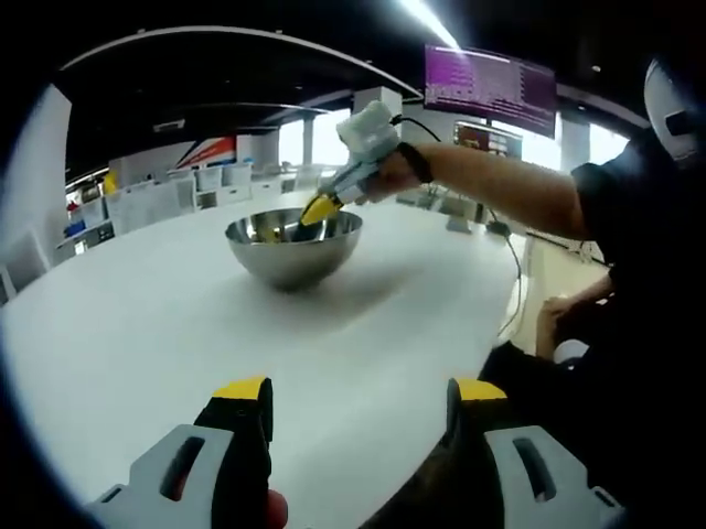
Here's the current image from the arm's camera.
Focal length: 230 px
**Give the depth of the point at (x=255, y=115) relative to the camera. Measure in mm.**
4894 mm

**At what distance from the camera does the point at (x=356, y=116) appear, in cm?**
25.8 cm

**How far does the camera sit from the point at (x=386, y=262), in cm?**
42.0 cm

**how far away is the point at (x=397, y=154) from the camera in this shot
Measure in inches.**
11.6 in

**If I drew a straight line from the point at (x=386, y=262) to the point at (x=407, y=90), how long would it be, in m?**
4.942 m

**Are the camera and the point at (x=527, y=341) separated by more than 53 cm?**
yes

